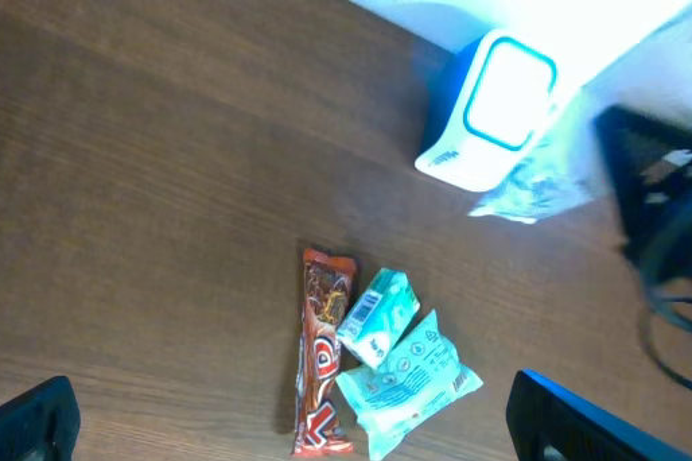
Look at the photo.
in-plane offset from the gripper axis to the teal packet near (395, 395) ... Right 8 cm, down 21 cm
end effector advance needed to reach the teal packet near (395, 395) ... 21 cm
